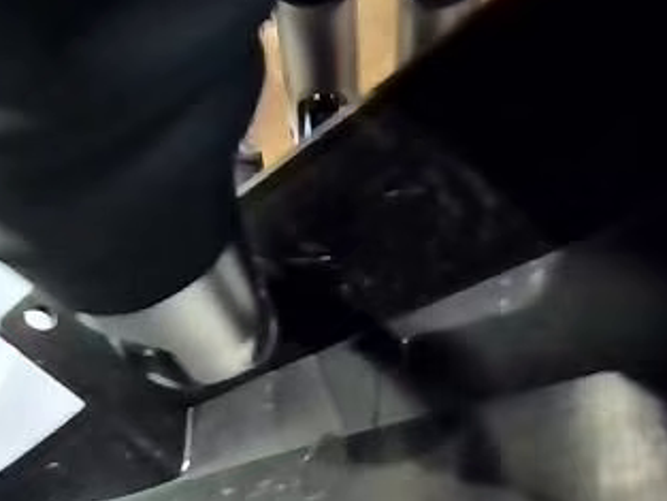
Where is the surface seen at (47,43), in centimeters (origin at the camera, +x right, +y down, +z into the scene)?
(-2.2, -1.6, 5.4)

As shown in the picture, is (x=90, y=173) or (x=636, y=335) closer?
(x=90, y=173)

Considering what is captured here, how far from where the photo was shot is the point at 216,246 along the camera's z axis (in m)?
0.09

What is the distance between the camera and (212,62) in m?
0.06

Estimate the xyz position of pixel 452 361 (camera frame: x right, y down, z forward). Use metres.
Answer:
(0.020, 0.019, 0.112)

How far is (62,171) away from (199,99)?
14mm

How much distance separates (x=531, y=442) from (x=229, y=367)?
0.05m

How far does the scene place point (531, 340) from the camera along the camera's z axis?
105mm

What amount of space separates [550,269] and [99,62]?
77mm

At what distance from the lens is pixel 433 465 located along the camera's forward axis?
0.340 ft

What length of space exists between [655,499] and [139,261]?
7.1cm

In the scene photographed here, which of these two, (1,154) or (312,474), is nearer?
(1,154)

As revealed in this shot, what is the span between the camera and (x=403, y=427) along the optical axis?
0.365 ft

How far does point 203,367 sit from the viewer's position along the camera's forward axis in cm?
10.8

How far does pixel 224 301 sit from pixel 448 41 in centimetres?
4.8

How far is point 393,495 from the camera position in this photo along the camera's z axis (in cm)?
10.3

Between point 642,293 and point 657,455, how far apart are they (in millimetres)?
24

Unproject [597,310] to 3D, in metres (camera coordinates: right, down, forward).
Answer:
(0.041, 0.009, 0.101)

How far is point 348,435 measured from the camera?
0.384ft

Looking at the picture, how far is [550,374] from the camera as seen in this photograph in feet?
0.33
